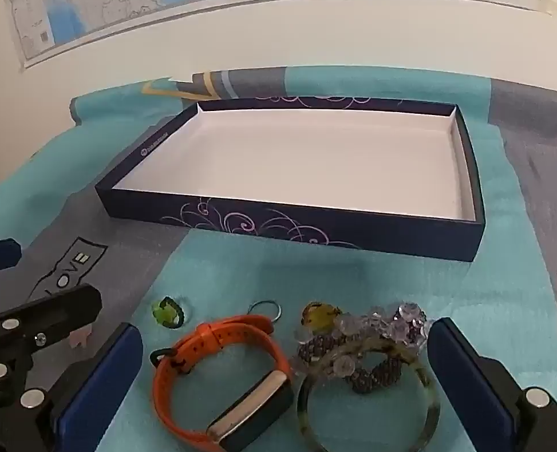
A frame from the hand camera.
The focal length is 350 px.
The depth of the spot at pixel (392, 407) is 13.7cm.
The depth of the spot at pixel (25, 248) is 27.5cm.
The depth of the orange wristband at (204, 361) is 17.1cm.
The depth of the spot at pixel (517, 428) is 5.4cm.
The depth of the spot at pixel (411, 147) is 30.3cm.
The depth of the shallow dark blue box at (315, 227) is 21.6cm.
